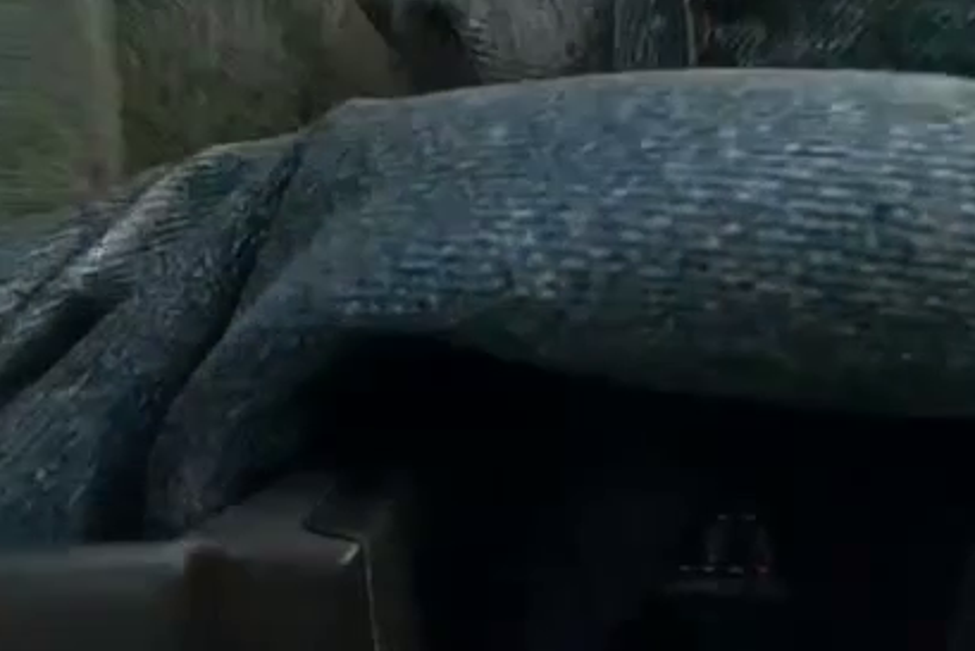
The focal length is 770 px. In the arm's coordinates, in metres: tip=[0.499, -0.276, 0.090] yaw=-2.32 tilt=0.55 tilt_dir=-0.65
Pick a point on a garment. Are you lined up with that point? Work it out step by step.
Garment: at (847, 234)
Where the gripper would land: (605, 382)
Error right in the picture ≈ 0.016 m
Error up in the picture ≈ 0.009 m
Picture right, in the arm's axes = (cos(yaw), sin(yaw)) = (cos(-2.32), sin(-2.32)) = (-0.681, -0.732)
Picture up, in the arm's axes = (-sin(yaw), cos(yaw)) = (0.732, -0.681)
Move = error right × picture right + error up × picture up = 0.016 × (-0.681, -0.732) + 0.009 × (0.732, -0.681) = (-0.004, -0.018) m
Goal = tip + move = (0.499, -0.276) + (-0.004, -0.018) = (0.495, -0.294) m
Length of the move = √((-0.004)² + (-0.018)²) = 0.018 m
Lined up (within 0.02 m)? 0.018 < 0.02, so yes
